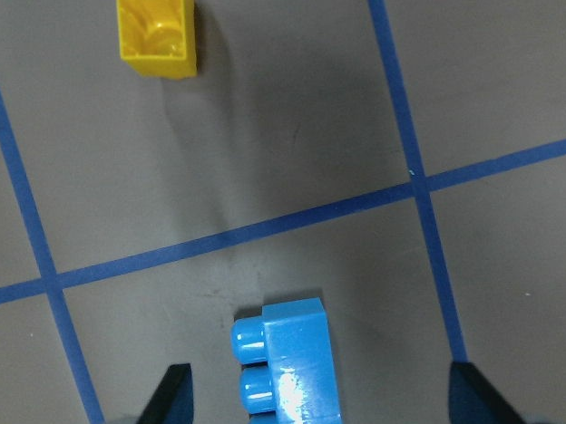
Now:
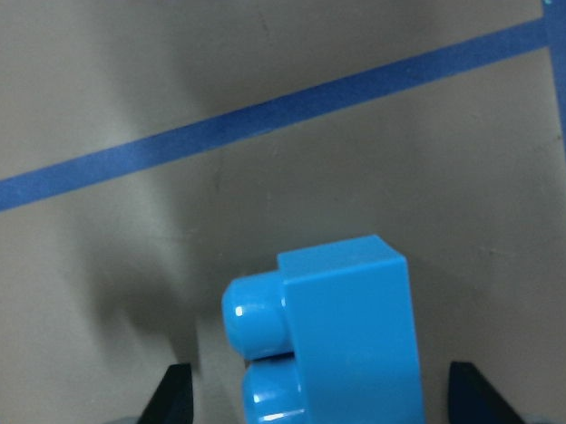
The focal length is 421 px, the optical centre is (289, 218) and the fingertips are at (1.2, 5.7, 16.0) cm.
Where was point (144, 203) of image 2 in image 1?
[190, 275]
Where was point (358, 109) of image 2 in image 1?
[308, 228]
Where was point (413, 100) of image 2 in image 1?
[338, 224]
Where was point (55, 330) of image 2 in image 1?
[136, 345]
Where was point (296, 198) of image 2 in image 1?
[273, 275]
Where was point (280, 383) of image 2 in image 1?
[260, 378]
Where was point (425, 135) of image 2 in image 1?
[346, 243]
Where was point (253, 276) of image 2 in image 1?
[247, 318]
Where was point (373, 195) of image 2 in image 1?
[317, 275]
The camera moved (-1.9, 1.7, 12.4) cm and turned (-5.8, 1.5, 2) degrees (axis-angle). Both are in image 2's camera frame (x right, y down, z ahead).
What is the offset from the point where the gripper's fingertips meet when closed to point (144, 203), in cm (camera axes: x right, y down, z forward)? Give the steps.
Match in image 1: (190, 275)
Lens distortion: small
With the camera's turn undone = (190, 275) rotated by (5.8, -1.5, -2) degrees = (181, 236)
Parallax in x = 181 - 144 = 37 px
Pixels from centre = 181 - 289 = -108 px
Depth = (focal length * move right - pixels from centre * move ahead) / parallax = (421 * (-1.9) - (-108) * 12.4) / 37 = (-799.9 - (-1339.2)) / 37 = 539.3 / 37 = 14.6 cm
Right of the camera = (x - centre x) * depth / focal length = (144 - 289) * 14.6 / 421 = -5.0 cm
Down from the camera = (y - centre y) * depth / focal length = (203 - 218) * 14.6 / 421 = -0.5 cm
Offset = (right, down, depth) - fingertips = (-5.0, -0.5, 14.6) - (1.2, 5.7, 16.0) = (-6.2, -6.2, -1.4) cm
Would the fingertips close on that exact spot? no
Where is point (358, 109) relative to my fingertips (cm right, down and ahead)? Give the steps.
Match in image 1: (308, 228)
Lens distortion: small
With the camera's turn undone = (308, 228) rotated by (5.8, -1.5, -2) degrees = (297, 185)
Parallax in y = 185 - 109 = 76 px
Pixels from centre = 185 - 218 = -33 px
Depth = (focal length * move down - pixels from centre * move ahead) / parallax = (421 * 1.7 - (-33) * 12.4) / 76 = (715.7 - (-409.2)) / 76 = 1124.9 / 76 = 14.8 cm
Right of the camera = (x - centre x) * depth / focal length = (358 - 289) * 14.8 / 421 = 2.4 cm
Down from the camera = (y - centre y) * depth / focal length = (109 - 218) * 14.8 / 421 = -3.8 cm
Offset = (right, down, depth) - fingertips = (2.4, -3.8, 14.8) - (1.2, 5.7, 16.0) = (1.2, -9.5, -1.2) cm
Would the fingertips close on that exact spot? no
